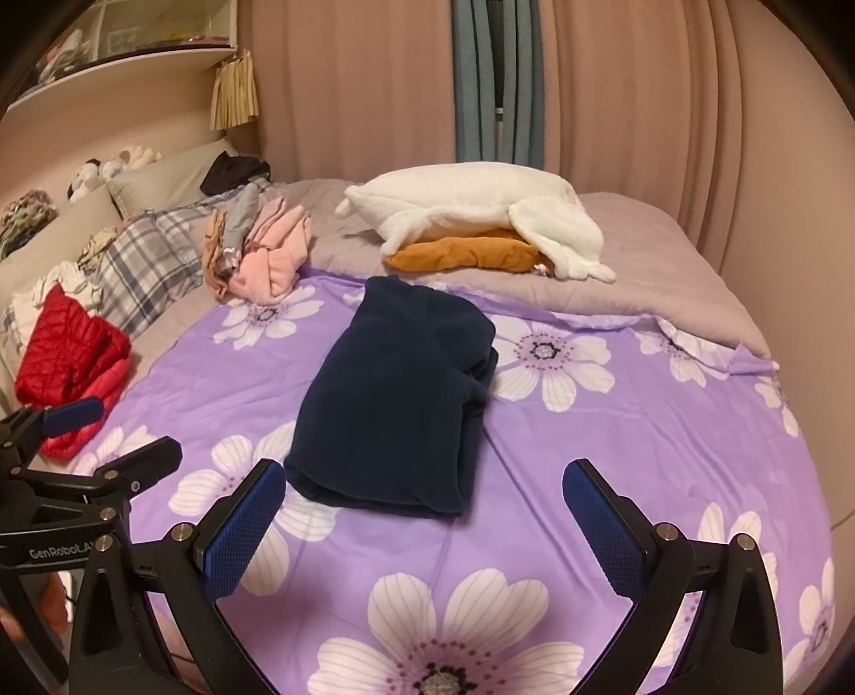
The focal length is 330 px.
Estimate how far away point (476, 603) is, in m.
0.230
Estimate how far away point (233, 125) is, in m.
1.071
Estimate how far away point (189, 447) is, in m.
0.370
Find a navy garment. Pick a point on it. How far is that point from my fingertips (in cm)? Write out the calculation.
Where the fingertips would meet: pixel (427, 456), depth ≈ 12.9 cm
Navy garment: pixel (395, 395), depth ≈ 30.5 cm
Ahead = object depth − fingertip depth = 30.5 − 12.9 = 17.6 cm
Right of the fingertips ≈ -2.9 cm
Down from the fingertips ≈ -0.9 cm
Distance = √(ahead² + right² + down²) = √(17.6² + (-2.9)² + (-0.9)²) = 17.9 cm
